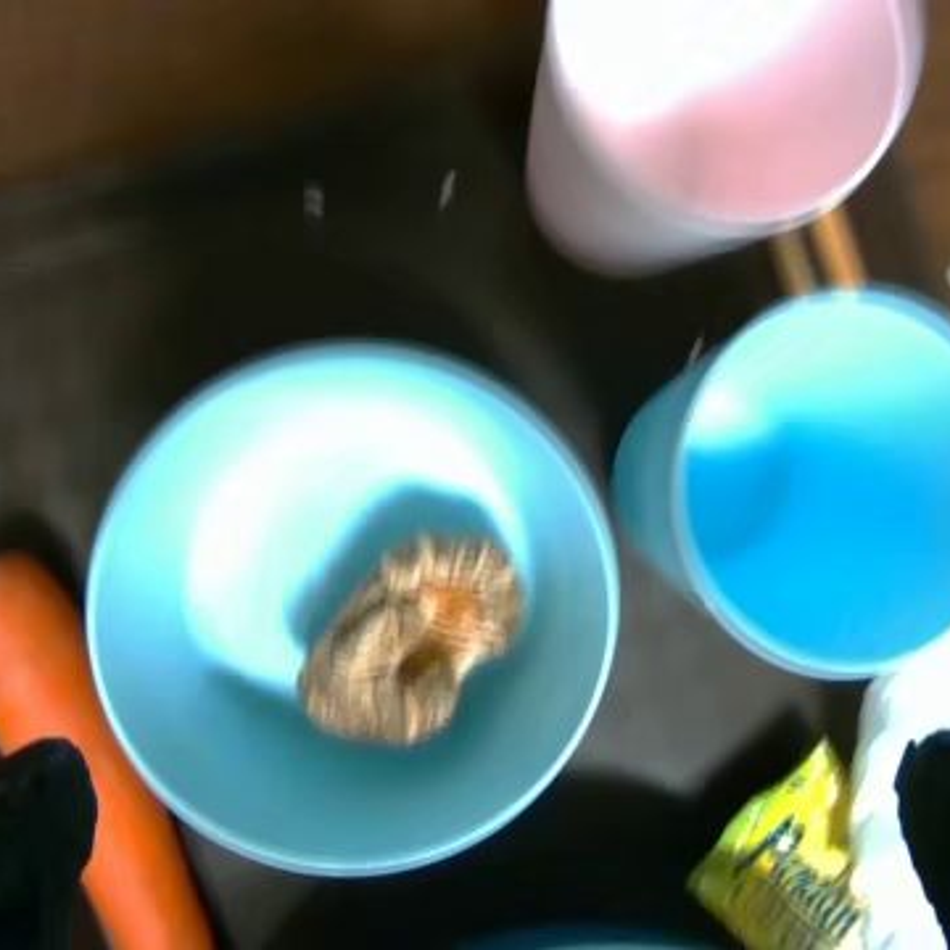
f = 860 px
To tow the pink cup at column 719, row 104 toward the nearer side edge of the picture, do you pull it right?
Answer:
yes
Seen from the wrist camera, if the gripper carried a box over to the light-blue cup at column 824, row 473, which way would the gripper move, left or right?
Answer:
right
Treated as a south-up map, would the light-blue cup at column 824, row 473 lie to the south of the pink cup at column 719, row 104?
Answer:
no
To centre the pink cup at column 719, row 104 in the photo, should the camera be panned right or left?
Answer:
right
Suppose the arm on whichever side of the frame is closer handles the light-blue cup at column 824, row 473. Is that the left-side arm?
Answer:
no
